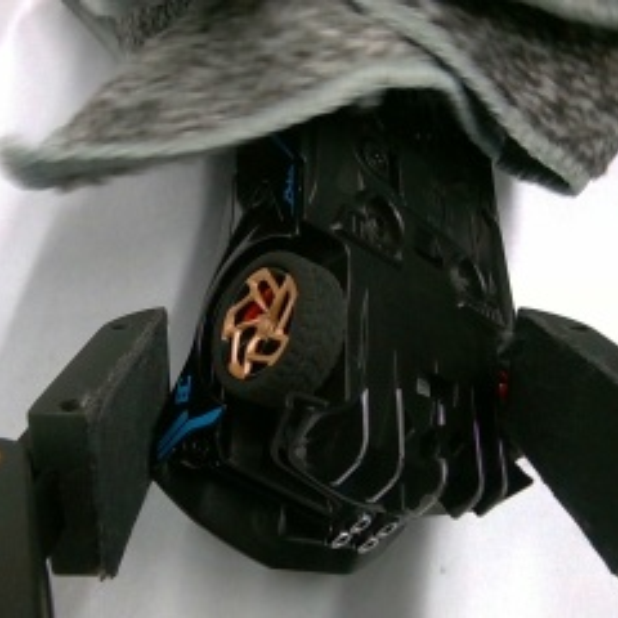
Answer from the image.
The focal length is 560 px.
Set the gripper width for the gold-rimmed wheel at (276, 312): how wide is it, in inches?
0.7 inches
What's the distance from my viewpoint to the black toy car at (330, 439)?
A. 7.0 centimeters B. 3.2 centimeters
A
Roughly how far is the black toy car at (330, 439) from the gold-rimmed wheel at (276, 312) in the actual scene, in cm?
1.7 centimeters
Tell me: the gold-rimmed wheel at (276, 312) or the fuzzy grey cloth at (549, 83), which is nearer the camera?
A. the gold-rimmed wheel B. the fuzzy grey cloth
A
